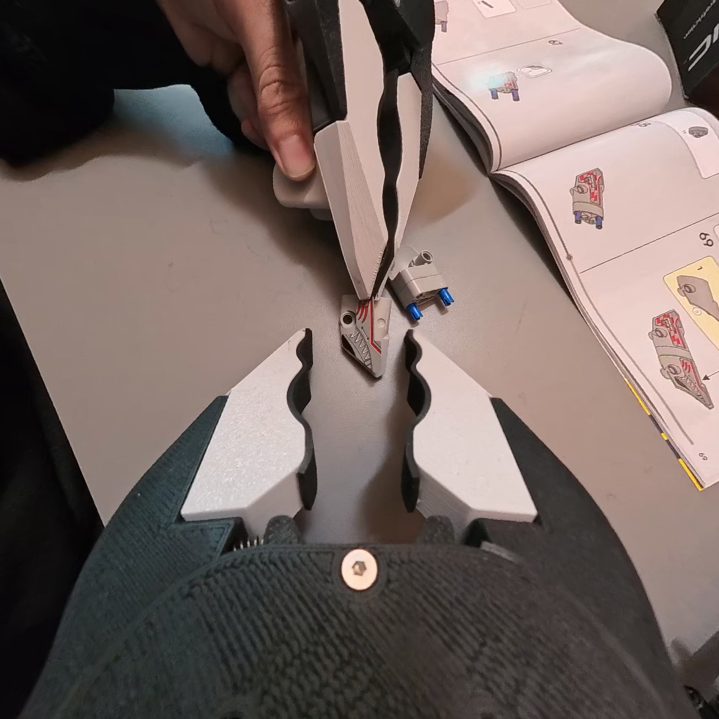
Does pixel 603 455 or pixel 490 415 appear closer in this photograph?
pixel 490 415

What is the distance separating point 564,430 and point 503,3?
1.020 feet

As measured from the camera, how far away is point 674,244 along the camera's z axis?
16.9cm

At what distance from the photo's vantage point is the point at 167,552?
2.17 inches

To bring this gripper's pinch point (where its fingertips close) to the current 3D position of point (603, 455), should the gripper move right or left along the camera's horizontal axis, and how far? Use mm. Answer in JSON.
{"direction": "right", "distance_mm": 115}

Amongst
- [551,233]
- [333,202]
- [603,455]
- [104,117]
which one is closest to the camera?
[333,202]

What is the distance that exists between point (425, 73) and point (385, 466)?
190 millimetres

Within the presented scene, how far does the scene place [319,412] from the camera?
146 millimetres

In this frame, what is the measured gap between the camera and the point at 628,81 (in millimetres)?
185

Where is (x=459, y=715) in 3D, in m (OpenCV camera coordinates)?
(0.012, 0.043, 0.037)

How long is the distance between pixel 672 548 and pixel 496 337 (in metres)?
0.117

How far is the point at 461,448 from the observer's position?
0.076 m

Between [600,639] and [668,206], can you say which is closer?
[600,639]

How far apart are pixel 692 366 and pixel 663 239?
0.235 feet

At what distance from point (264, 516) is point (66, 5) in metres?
0.235

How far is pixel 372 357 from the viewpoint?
143mm

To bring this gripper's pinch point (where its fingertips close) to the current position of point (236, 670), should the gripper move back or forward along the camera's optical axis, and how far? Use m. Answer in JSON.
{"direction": "back", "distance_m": 0.113}

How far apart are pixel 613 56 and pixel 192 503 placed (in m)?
0.323

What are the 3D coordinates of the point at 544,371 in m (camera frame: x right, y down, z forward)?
(0.094, 0.006, 0.153)

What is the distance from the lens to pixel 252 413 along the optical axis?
0.280 ft

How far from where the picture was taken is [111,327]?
0.156 m

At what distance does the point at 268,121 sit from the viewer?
12.3 centimetres

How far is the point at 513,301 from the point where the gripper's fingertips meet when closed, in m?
0.086

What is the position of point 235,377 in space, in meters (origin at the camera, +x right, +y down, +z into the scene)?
(-0.062, 0.009, 0.150)

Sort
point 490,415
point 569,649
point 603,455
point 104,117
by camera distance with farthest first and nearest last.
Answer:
point 104,117 > point 603,455 > point 490,415 > point 569,649

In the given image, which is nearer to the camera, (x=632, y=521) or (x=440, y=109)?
(x=632, y=521)

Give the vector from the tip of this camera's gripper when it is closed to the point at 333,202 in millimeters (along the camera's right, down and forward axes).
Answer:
(-10, -48, -33)
